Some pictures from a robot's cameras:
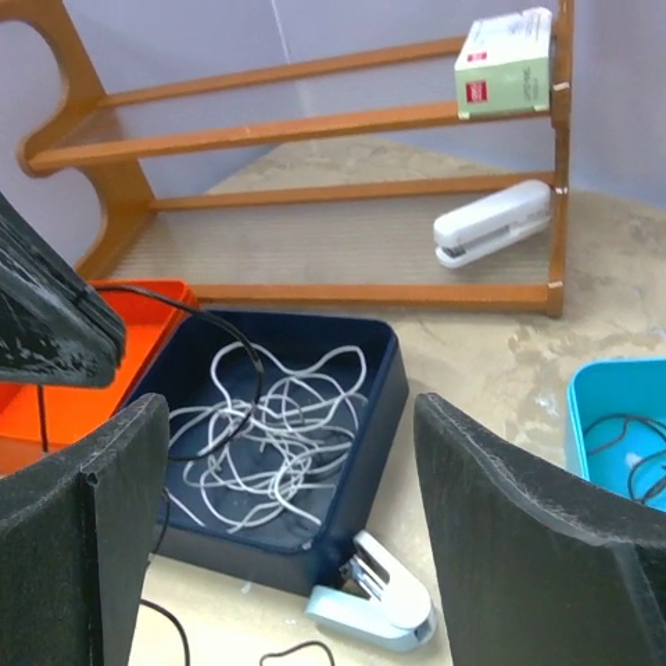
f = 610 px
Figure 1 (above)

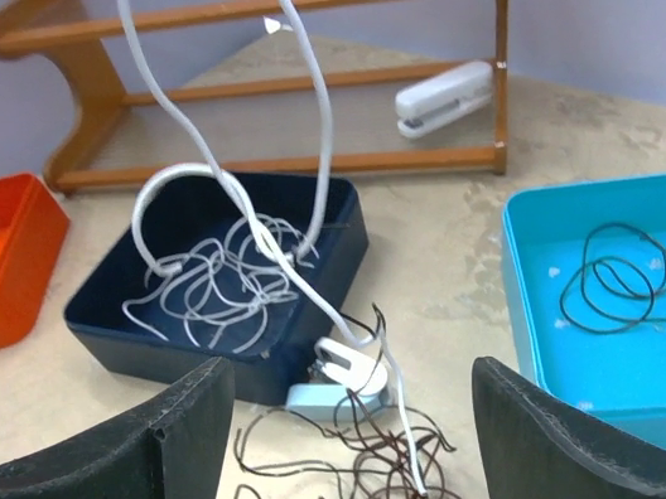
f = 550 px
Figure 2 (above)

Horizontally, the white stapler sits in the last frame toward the right.
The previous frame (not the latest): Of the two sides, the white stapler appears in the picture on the right.
